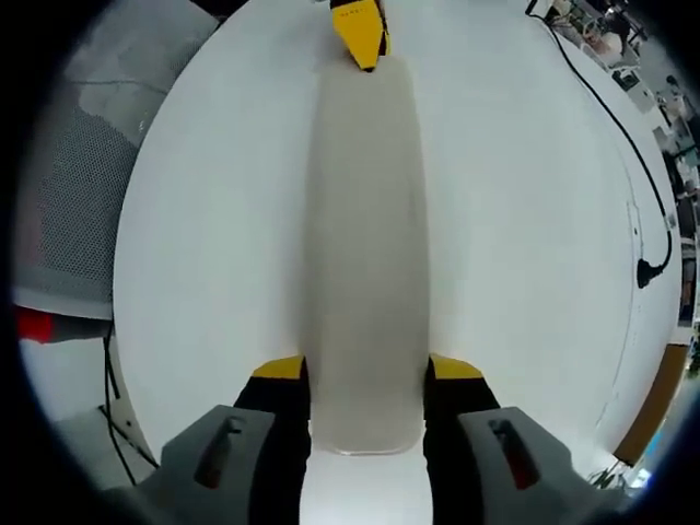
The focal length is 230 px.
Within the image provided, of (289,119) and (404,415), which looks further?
(289,119)

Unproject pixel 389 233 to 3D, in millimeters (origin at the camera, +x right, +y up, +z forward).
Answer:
(12, 10, 102)

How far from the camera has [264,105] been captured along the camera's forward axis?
0.139m

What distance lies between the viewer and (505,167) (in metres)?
0.132

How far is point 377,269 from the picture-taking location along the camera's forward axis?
0.099 m

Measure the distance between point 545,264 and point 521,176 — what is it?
0.214ft

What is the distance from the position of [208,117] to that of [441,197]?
0.199 meters

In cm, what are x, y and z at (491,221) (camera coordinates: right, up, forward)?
(8.2, 2.1, 12.9)

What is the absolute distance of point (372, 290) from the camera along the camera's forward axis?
9.7cm

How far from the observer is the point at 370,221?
0.103 metres

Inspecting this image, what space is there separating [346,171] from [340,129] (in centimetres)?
2.8

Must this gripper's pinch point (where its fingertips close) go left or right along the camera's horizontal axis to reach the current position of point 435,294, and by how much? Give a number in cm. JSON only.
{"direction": "right", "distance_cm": 3.0}

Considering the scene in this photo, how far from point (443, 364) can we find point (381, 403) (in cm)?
3.3

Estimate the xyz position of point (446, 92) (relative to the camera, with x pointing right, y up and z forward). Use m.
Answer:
(0.066, 0.127, 0.139)

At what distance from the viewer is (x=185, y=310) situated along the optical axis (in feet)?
0.410

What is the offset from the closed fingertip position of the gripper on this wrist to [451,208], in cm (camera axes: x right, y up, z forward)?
(4.2, 8.4, 0.2)

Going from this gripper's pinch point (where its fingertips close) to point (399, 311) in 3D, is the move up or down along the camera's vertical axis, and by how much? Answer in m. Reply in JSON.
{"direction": "up", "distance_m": 0.032}

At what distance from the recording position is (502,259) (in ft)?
0.414

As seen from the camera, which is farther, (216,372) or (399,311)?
(216,372)

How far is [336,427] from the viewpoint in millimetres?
87

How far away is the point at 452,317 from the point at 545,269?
8.1cm

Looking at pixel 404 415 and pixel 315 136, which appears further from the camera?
pixel 315 136

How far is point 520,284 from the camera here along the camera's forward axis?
0.409ft

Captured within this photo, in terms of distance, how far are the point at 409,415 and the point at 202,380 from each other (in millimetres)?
142

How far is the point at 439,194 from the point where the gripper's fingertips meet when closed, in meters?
0.099
